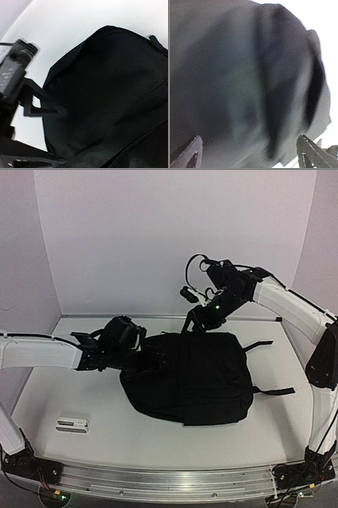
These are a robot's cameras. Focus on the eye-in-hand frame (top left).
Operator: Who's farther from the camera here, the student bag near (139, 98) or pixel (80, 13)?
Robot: pixel (80, 13)
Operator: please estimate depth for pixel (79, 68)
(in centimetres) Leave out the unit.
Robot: 28.4
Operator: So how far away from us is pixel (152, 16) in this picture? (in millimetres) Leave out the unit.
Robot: 309
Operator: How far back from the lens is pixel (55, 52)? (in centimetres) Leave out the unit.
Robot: 41.2
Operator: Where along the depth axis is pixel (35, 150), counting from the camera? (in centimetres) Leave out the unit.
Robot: 14.2
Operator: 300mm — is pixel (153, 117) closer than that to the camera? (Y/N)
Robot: Y
